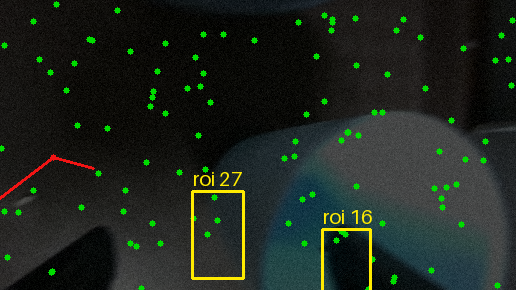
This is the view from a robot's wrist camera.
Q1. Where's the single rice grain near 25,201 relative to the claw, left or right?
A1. left

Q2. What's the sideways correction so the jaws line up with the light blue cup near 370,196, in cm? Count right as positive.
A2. +6.0

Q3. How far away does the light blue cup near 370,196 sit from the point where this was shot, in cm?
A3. 12.9

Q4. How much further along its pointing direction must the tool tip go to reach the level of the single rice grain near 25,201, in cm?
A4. 3.7

